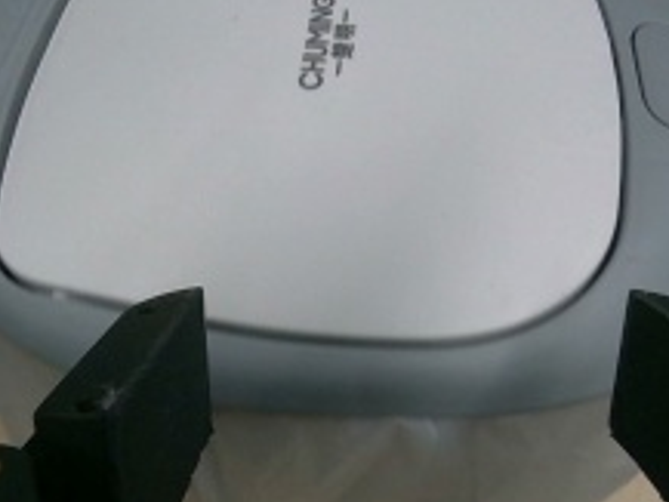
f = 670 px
point [513, 53] depth from viewpoint ... 18.1 cm.
point [41, 315] depth from viewpoint ... 14.3 cm.
point [608, 161] depth from viewpoint ... 16.1 cm.
point [134, 214] depth from viewpoint ... 15.6 cm.
point [180, 121] depth from viewpoint ... 17.1 cm.
point [127, 318] depth from viewpoint ... 9.0 cm.
camera depth of point [658, 324] ... 8.9 cm.
